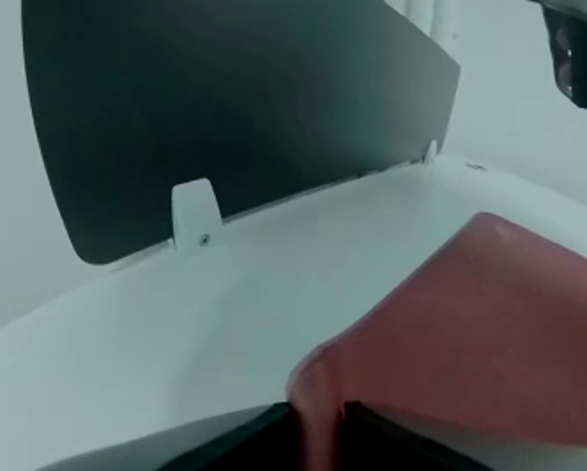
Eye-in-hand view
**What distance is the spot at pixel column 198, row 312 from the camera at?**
19.2 cm.

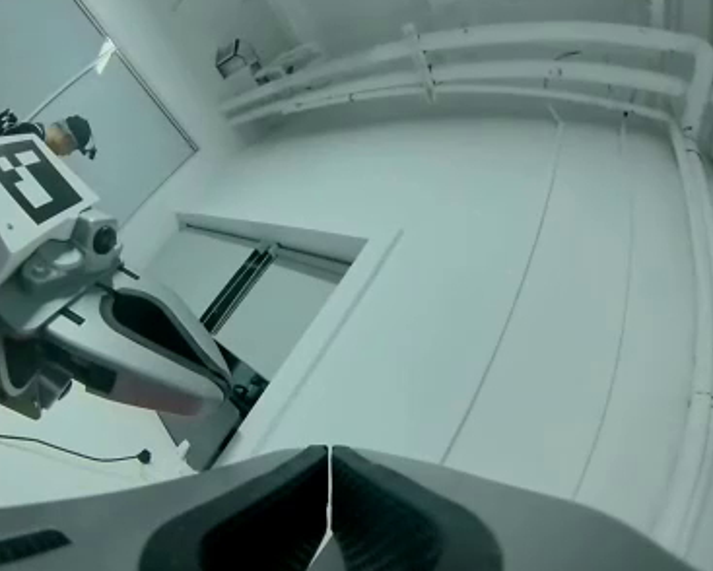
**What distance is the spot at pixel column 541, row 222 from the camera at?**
99.2 cm.

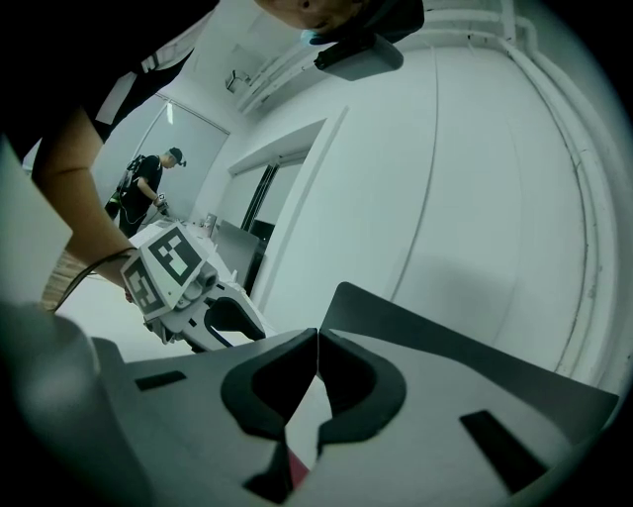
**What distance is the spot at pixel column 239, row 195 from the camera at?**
171.1 cm.

